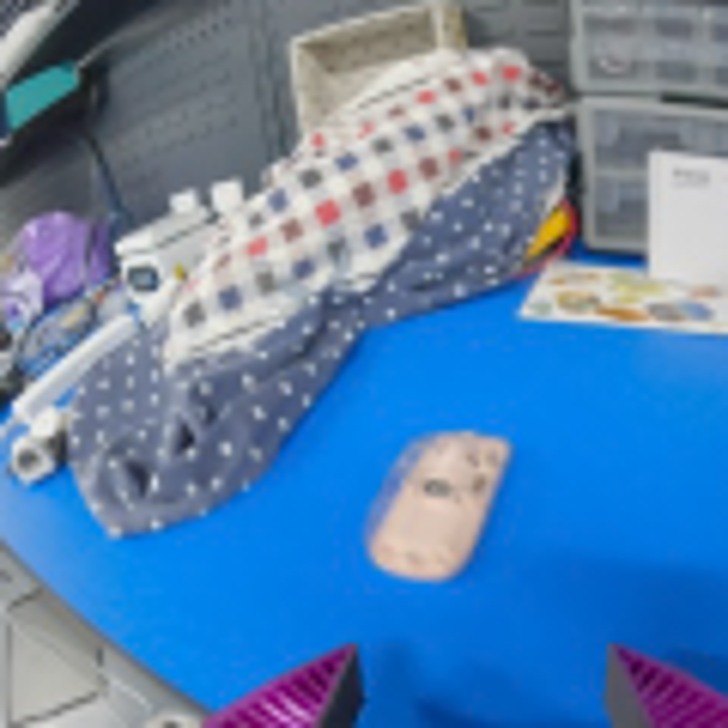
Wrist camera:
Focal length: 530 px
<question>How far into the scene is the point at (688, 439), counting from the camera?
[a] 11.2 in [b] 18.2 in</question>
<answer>a</answer>
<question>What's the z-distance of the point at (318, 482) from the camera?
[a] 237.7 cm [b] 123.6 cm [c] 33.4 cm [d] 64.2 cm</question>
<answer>c</answer>
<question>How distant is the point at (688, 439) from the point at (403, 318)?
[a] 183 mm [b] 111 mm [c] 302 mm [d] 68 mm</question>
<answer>c</answer>
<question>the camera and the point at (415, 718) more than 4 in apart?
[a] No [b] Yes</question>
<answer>b</answer>
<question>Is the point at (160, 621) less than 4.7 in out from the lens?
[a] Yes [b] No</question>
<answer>b</answer>
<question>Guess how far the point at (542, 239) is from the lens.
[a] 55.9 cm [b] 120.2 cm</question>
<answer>a</answer>
